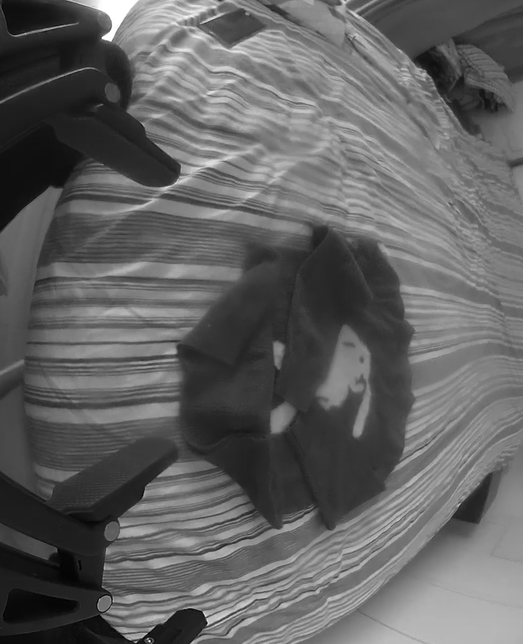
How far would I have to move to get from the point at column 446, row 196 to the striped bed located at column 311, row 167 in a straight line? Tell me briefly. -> Around 59.1 cm, point to point.
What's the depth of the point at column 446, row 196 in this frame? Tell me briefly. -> The point at column 446, row 196 sits about 70.2 cm away.
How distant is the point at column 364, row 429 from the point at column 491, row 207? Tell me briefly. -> Best guess: 129.5 cm.
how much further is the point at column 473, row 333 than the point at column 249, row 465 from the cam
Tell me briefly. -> Roughly 48.1 cm.
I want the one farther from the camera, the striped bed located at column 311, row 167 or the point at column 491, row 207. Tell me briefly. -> The point at column 491, row 207, by depth.
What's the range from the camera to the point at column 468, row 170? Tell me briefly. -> I'd say 94.2 cm.
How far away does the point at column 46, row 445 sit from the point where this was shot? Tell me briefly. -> That's 20.8 cm.
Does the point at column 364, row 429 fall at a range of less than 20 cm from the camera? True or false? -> False
